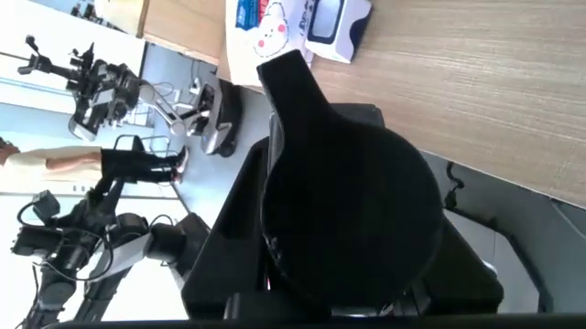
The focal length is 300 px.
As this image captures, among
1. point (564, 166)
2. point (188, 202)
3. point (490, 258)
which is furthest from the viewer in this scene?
point (188, 202)

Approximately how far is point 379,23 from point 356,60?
72mm

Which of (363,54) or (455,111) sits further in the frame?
(363,54)

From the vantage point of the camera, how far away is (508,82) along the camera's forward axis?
0.36 meters

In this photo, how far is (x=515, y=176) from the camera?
34.0 cm

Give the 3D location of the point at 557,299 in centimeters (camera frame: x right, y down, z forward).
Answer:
(73.8, 38.0, 83.1)

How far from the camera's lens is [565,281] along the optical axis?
0.83 metres

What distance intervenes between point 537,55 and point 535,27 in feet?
0.11

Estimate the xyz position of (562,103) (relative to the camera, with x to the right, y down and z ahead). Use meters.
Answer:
(0.287, -0.064, 0.316)

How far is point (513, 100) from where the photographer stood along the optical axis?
0.35 m

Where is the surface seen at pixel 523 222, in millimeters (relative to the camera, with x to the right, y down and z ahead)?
(705, 181, 909)

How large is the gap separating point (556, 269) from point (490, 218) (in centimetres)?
20.3

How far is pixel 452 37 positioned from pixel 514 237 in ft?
2.61

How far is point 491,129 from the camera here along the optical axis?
1.196ft

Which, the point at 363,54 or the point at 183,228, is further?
the point at 183,228

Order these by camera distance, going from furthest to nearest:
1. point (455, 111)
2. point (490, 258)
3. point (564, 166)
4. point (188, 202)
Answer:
point (188, 202) → point (490, 258) → point (455, 111) → point (564, 166)

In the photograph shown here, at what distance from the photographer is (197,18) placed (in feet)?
3.20

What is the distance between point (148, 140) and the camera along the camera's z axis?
3.81m

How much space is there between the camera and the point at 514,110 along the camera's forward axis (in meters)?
0.35

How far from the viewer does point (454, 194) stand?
1.07 m

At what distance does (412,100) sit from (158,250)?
58.6 centimetres

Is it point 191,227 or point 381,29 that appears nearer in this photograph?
point 381,29

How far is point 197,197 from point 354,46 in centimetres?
265.8
